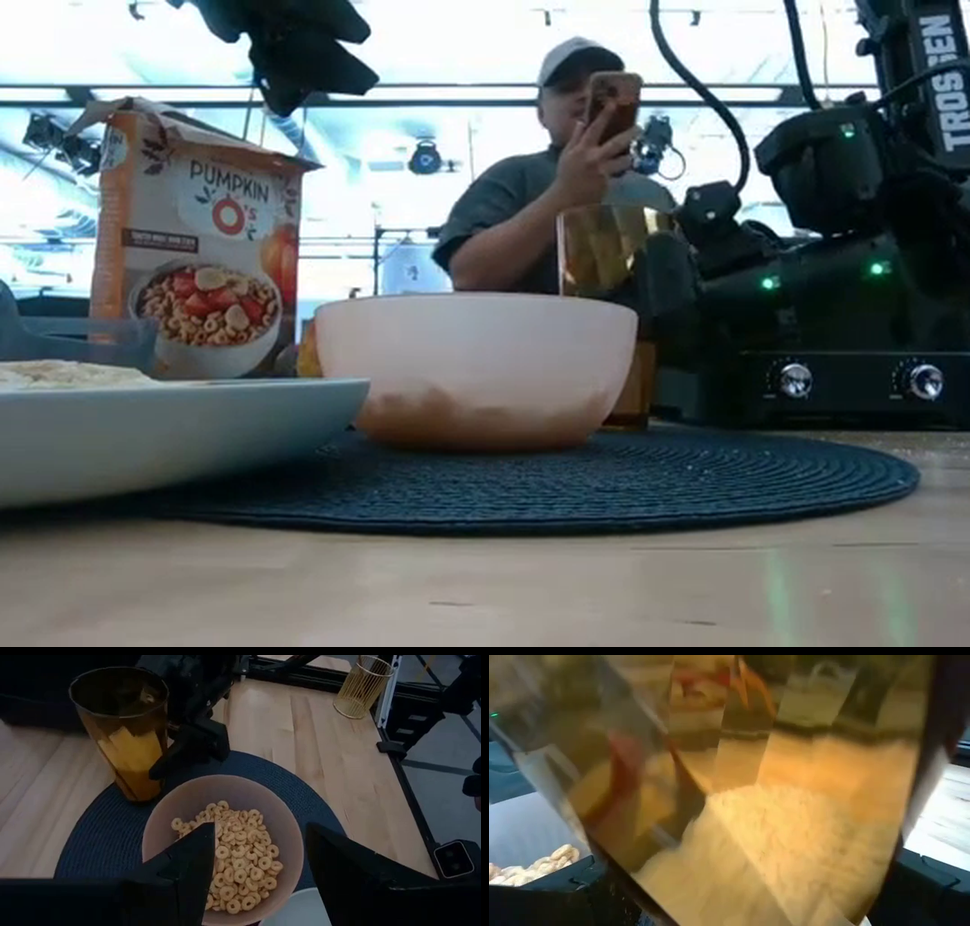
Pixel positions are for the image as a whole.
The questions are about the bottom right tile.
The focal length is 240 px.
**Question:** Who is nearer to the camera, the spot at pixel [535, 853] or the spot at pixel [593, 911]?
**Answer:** The spot at pixel [593, 911].

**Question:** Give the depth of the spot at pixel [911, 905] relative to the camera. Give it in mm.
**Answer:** 68mm.

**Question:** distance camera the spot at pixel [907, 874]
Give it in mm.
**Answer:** 67mm.

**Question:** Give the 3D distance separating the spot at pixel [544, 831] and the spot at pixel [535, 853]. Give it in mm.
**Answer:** 18mm.

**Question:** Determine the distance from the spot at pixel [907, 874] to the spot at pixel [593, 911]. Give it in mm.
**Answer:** 87mm.

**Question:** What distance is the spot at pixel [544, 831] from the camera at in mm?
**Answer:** 202mm.

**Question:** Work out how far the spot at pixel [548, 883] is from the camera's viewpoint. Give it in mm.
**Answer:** 59mm.

